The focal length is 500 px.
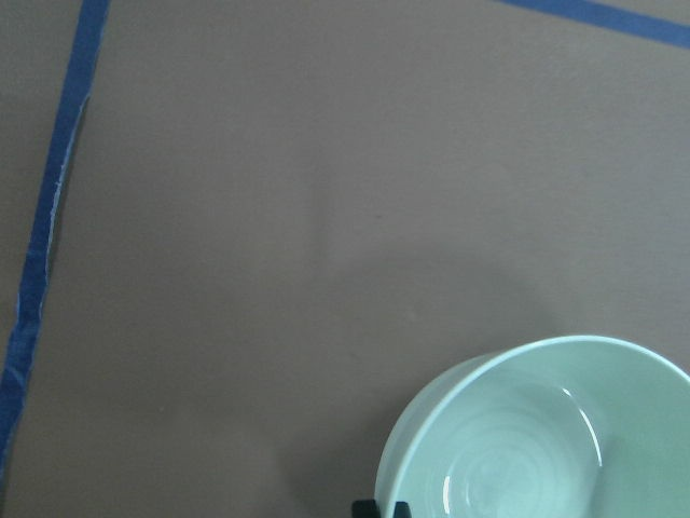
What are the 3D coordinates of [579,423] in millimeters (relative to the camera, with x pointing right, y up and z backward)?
(91, -63, -194)

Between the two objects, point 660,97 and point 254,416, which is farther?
point 660,97

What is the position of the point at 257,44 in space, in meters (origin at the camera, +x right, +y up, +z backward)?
(-0.034, 0.083, -0.191)

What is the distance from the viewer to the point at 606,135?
205 millimetres

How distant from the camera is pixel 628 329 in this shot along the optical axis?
0.20 metres

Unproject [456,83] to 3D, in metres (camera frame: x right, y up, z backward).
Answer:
(0.044, 0.071, -0.199)

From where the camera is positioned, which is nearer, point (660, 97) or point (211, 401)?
point (211, 401)

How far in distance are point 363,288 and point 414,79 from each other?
0.09m

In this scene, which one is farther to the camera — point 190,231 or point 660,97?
point 660,97

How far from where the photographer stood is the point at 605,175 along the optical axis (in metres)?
0.20

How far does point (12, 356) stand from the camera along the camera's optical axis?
0.18 meters

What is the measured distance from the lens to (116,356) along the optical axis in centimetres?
18.2

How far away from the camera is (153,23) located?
188 mm

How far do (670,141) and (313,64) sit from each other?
0.493ft

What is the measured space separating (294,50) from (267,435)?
0.480 feet

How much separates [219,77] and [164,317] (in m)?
0.09

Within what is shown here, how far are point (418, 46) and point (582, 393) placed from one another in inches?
5.82

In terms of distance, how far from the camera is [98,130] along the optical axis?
184 mm

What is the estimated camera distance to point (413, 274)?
0.19 metres

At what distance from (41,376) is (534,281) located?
188mm

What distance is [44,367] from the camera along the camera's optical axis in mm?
179
